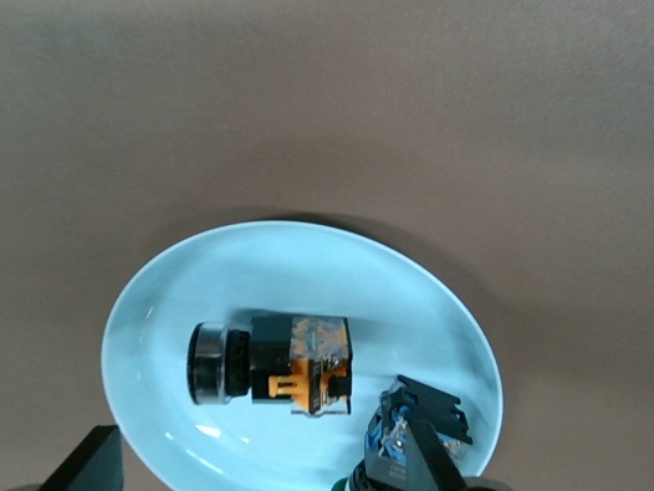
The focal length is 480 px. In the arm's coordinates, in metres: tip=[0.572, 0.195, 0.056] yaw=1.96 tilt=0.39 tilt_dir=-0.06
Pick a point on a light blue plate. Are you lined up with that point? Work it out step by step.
Light blue plate: at (259, 465)
Spot straight below the gripper: (283, 376)
Offset right in the picture ≈ -0.024 m
Offset up in the picture ≈ -0.093 m
Picture right, in the arm's axes = (cos(yaw), sin(yaw)) = (cos(1.96), sin(1.96)) = (-0.379, 0.925)
Picture up, in the arm's axes = (-sin(yaw), cos(yaw)) = (-0.925, -0.379)
Move = offset right × picture right + offset up × picture up = -0.024 × (-0.379, 0.925) + (-0.093) × (-0.925, -0.379) = (0.095, 0.013) m
Target = tip + move = (0.572, 0.195) + (0.095, 0.013) = (0.667, 0.208) m
Distance to move = √(0.095² + 0.013²) = 0.096 m
Lined up (within 0.02 m)? 0.096 ≥ 0.02, so no
